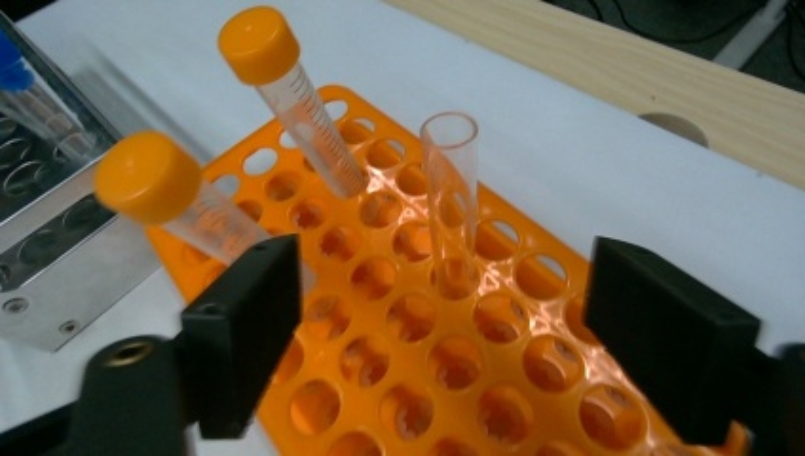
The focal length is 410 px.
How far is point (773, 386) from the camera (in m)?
0.06
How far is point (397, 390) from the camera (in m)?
0.14
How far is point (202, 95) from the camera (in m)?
0.32
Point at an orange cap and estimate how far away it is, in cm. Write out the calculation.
Location: (147, 171)
Edge pixels: (107, 153), (188, 202)
Apparent size = sqrt((188 - 107)**2 + (202 - 153)**2) = 95 px
True size ~ 2.2 cm
Depth = focal length * true size / apparent size = 410 * 2.2 / 95 = 9.5 cm
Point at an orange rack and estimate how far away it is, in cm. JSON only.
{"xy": [418, 373], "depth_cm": 14.1}
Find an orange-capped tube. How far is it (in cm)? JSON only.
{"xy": [259, 44], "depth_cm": 11.2}
